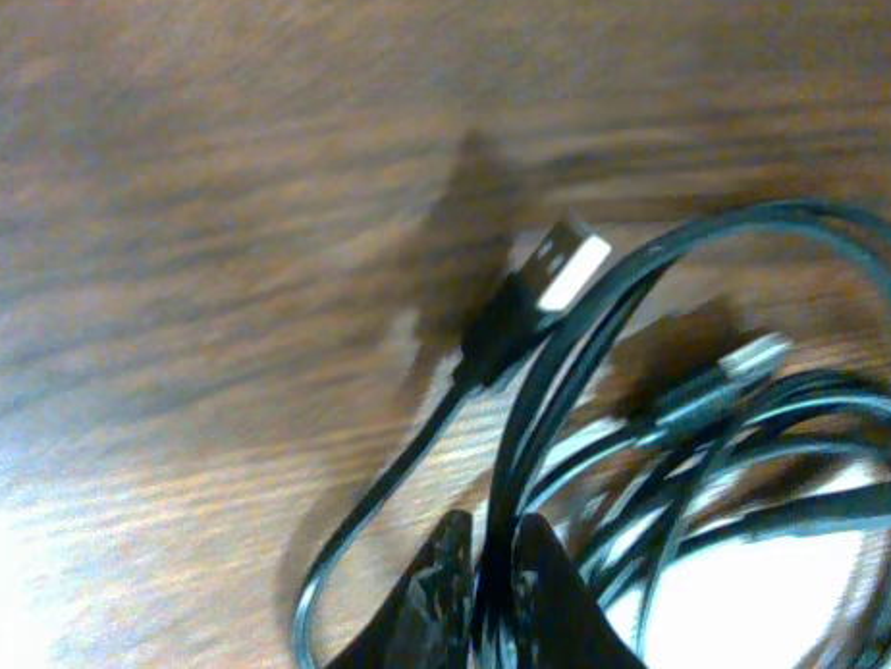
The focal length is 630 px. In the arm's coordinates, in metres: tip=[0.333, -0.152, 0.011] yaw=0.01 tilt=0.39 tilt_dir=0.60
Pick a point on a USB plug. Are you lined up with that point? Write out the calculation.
USB plug: at (554, 265)
Going straight down, the gripper lands at: (483, 511)
Error right in the image ≈ 0.013 m
Error up in the image ≈ 0.040 m
Image right, in the arm's axes = (cos(yaw), sin(yaw)) = (cos(0.01), sin(0.01)) = (1.000, 0.010)
Image up, in the arm's axes = (-sin(yaw), cos(yaw)) = (-0.010, 1.000)
Move = error right × image right + error up × image up = 0.013 × (1.000, 0.010) + 0.040 × (-0.010, 1.000) = (0.013, 0.040) m
New position = tip + move = (0.333, -0.152) + (0.013, 0.040) = (0.346, -0.112) m
Length of the move = √(0.013² + 0.040²) = 0.042 m
Lined up (within 0.02 m)? 0.042 ≥ 0.02, so no
